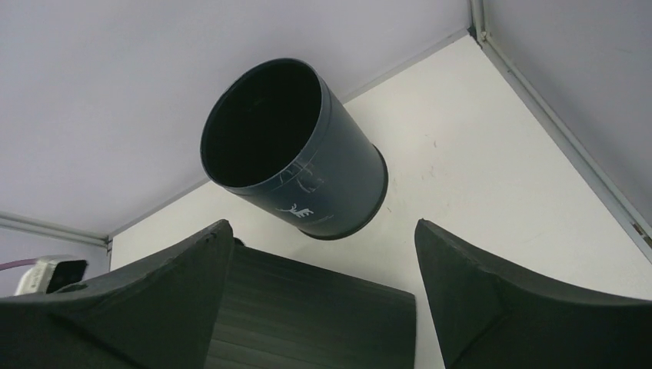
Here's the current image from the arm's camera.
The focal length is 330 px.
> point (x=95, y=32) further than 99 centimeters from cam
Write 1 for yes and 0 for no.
0
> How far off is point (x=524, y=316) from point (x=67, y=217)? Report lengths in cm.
114 centimeters
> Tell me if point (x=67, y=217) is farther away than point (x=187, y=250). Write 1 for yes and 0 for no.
1
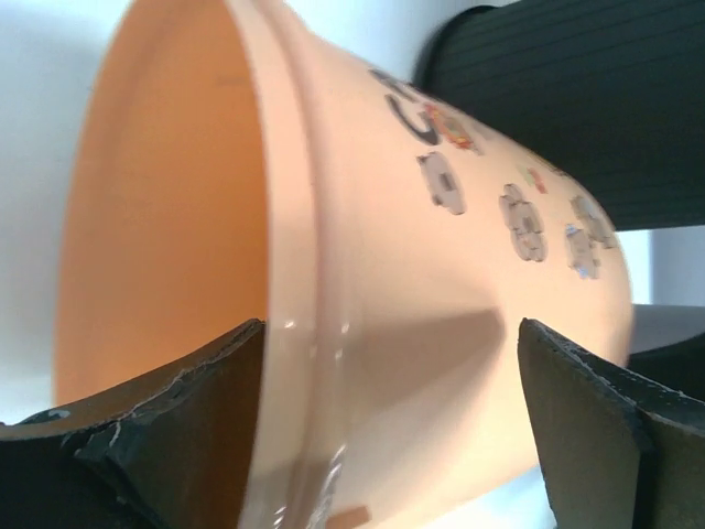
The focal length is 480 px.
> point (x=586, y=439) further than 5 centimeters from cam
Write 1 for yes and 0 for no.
1
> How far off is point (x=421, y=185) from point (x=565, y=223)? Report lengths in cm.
9 centimeters
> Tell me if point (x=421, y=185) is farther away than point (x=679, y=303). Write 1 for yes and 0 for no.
0
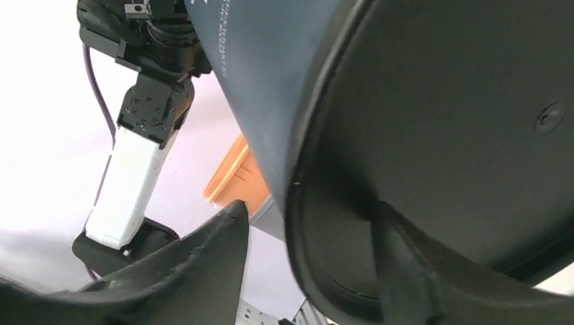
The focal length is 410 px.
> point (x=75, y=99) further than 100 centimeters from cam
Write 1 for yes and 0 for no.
0
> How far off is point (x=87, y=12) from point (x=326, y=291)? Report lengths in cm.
38 centimeters
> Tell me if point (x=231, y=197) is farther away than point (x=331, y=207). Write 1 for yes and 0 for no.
1
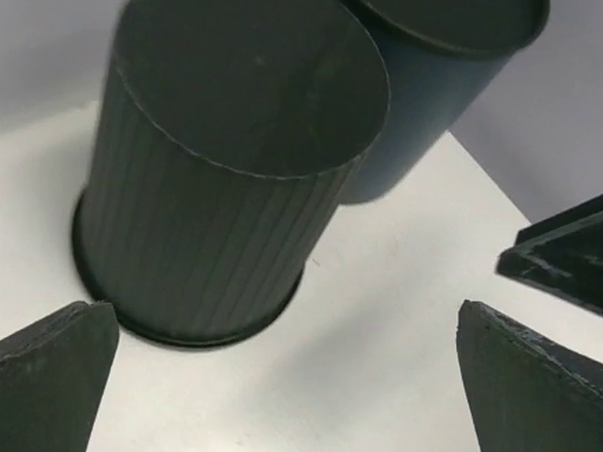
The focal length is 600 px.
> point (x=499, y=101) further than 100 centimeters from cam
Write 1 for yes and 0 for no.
0
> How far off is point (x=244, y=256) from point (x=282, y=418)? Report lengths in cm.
21 centimeters
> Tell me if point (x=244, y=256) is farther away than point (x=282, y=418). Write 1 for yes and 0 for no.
0
